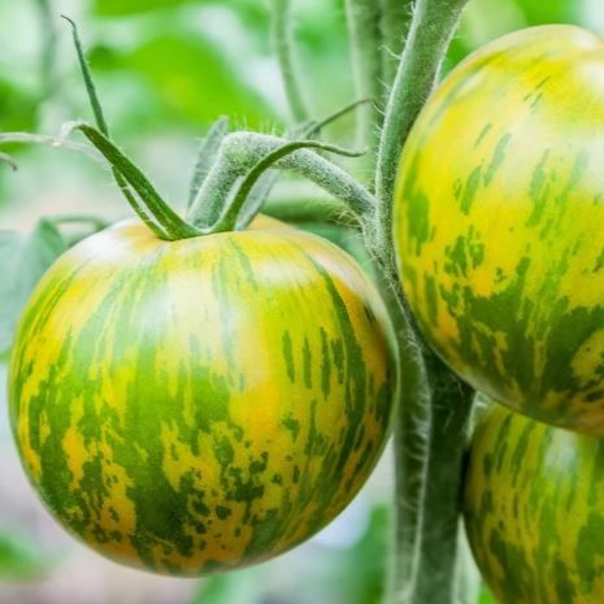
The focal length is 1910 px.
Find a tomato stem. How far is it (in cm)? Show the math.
Pixel: (296, 161)
Edges: (207, 177), (368, 190)
Span in pixels = √((368 - 207)² + (190 - 177)²) = 162 px
Physical span ≈ 2.4 cm
Depth = focal length · physical span / span in pixels = 1910 · 2.4 / 162 = 28.3 cm
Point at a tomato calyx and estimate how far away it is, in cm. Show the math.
Pixel: (208, 170)
Edges: (8, 139), (361, 155)
Span in pixels = √((361 - 8)² + (155 - 139)²) = 353 px
Physical span ≈ 5.3 cm
Depth = focal length · physical span / span in pixels = 1910 · 5.3 / 353 = 28.7 cm
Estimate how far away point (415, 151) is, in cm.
25.5
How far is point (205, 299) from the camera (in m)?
0.271
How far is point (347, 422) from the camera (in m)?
0.280
